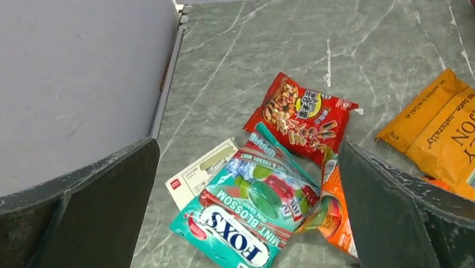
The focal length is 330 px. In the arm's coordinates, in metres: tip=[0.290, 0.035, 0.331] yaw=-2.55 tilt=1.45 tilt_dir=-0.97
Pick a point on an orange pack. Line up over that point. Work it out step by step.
Orange pack: at (329, 217)
Where the gripper would land: (293, 259)
Offset right in the picture ≈ 0.046 m
Offset up in the picture ≈ 0.039 m
Picture right, in the arm's axes = (cos(yaw), sin(yaw)) = (cos(-2.55), sin(-2.55)) = (-0.830, -0.558)
Picture up, in the arm's axes = (-sin(yaw), cos(yaw)) = (0.558, -0.830)
Move = offset right · picture right + offset up · picture up = 0.046 · (-0.830, -0.558) + 0.039 · (0.558, -0.830) = (-0.016, -0.058) m
New position = tip + move = (0.290, 0.035) + (-0.016, -0.058) = (0.274, -0.023) m
Length of the move = √((-0.016)² + (-0.058)²) = 0.060 m
Already lined up (within 0.02 m)? 0.060 ≥ 0.02, so no
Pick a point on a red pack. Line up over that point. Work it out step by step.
Red pack: at (308, 120)
Where the gripper would land: (293, 259)
Offset right in the picture ≈ 0.032 m
Offset up in the picture ≈ 0.183 m
Picture right, in the arm's axes = (cos(yaw), sin(yaw)) = (cos(-2.55), sin(-2.55)) = (-0.830, -0.558)
Picture up, in the arm's axes = (-sin(yaw), cos(yaw)) = (0.558, -0.830)
Move = offset right · picture right + offset up · picture up = 0.032 · (-0.830, -0.558) + 0.183 · (0.558, -0.830) = (0.076, -0.170) m
New position = tip + move = (0.290, 0.035) + (0.076, -0.170) = (0.366, -0.135) m
Length of the move = √(0.076² + (-0.170)²) = 0.186 m
Already lined up (within 0.02 m)? 0.186 ≥ 0.02, so no
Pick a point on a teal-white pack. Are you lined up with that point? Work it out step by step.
Teal-white pack: at (246, 214)
Where the gripper would land: (293, 259)
Offset right in the picture ≈ -0.052 m
Offset up in the picture ≈ 0.043 m
Picture right, in the arm's axes = (cos(yaw), sin(yaw)) = (cos(-2.55), sin(-2.55)) = (-0.830, -0.558)
Picture up, in the arm's axes = (-sin(yaw), cos(yaw)) = (0.558, -0.830)
Move = offset right · picture right + offset up · picture up = -0.052 · (-0.830, -0.558) + 0.043 · (0.558, -0.830) = (0.067, -0.007) m
New position = tip + move = (0.290, 0.035) + (0.067, -0.007) = (0.357, 0.028) m
Length of the move = √(0.067² + (-0.007)²) = 0.067 m
Lined up (within 0.02 m)? 0.067 ≥ 0.02, so no
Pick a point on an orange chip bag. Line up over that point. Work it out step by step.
Orange chip bag: at (467, 139)
Where the gripper would land: (293, 259)
Offset right in the picture ≈ 0.234 m
Offset up in the picture ≈ 0.135 m
Picture right, in the arm's axes = (cos(yaw), sin(yaw)) = (cos(-2.55), sin(-2.55)) = (-0.830, -0.558)
Picture up, in the arm's axes = (-sin(yaw), cos(yaw)) = (0.558, -0.830)
Move = offset right · picture right + offset up · picture up = 0.234 · (-0.830, -0.558) + 0.135 · (0.558, -0.830) = (-0.119, -0.243) m
New position = tip + move = (0.290, 0.035) + (-0.119, -0.243) = (0.171, -0.208) m
Length of the move = √((-0.119)² + (-0.243)²) = 0.271 m
Already lined up (within 0.02 m)? 0.271 ≥ 0.02, so no
